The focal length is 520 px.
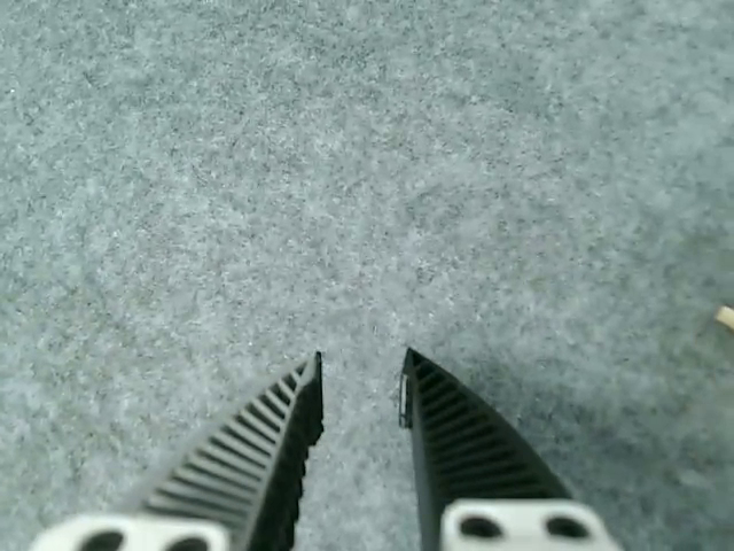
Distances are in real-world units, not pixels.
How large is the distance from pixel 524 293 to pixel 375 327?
47 mm

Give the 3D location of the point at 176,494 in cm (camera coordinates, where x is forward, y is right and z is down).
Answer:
(8.3, -3.0, 3.4)

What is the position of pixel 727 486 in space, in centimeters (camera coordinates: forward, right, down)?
(13.9, 9.8, 5.6)

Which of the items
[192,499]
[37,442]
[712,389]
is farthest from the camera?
[37,442]

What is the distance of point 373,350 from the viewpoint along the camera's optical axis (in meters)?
0.163

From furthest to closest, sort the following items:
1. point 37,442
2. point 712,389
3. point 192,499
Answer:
point 37,442 → point 712,389 → point 192,499

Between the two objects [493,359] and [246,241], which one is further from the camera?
[246,241]

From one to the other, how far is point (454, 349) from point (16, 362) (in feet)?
0.500

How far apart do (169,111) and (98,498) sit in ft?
0.449

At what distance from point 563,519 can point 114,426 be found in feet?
0.490

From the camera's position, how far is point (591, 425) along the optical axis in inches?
5.82

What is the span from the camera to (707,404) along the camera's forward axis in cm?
14.5

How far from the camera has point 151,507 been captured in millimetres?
80

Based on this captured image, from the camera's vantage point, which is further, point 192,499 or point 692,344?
point 692,344

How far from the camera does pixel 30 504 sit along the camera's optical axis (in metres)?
0.170

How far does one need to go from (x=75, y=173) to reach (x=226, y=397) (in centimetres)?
10.6

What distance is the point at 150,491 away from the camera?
8.3cm

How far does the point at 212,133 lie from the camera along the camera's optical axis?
19.1 cm

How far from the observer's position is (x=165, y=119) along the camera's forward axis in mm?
195

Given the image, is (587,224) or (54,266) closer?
(587,224)

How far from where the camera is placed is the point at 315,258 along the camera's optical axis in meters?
0.173

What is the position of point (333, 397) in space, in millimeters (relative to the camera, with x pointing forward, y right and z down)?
(162, -10, 38)

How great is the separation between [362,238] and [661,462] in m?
0.108
